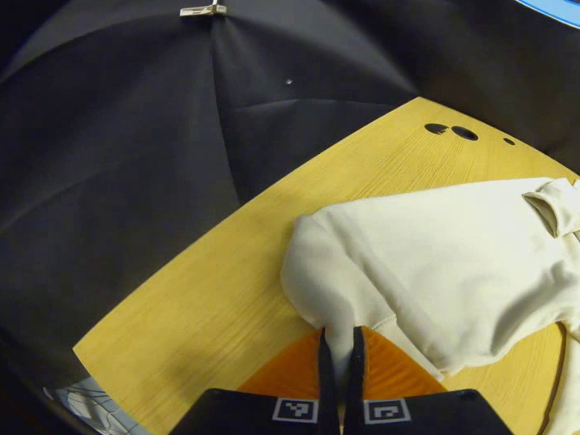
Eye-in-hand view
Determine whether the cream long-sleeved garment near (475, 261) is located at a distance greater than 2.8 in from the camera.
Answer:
yes
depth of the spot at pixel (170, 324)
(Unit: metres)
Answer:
0.168 m
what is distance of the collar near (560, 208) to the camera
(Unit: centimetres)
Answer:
18.4 cm
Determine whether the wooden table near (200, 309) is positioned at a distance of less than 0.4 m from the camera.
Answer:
yes
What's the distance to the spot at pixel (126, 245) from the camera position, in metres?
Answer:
0.480 m
